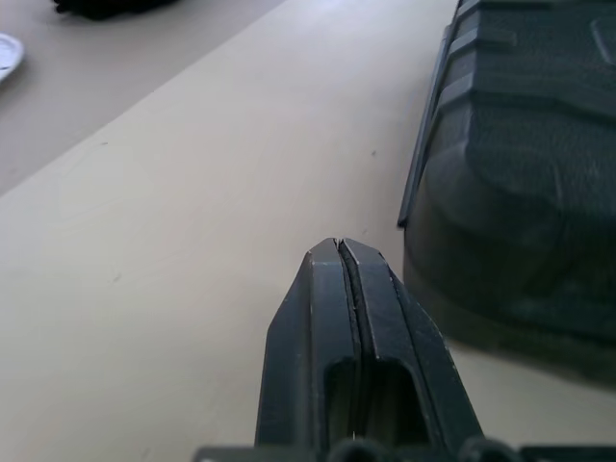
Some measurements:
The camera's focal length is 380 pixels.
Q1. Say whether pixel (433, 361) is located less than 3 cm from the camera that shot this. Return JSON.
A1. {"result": false}

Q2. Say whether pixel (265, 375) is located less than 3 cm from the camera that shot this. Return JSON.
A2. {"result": false}

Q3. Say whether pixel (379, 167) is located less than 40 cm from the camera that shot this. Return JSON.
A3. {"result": true}

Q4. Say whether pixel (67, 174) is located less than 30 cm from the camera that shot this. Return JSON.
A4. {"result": true}

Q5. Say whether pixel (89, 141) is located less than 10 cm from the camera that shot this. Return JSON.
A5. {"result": false}

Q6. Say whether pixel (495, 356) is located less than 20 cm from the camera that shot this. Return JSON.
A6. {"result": true}

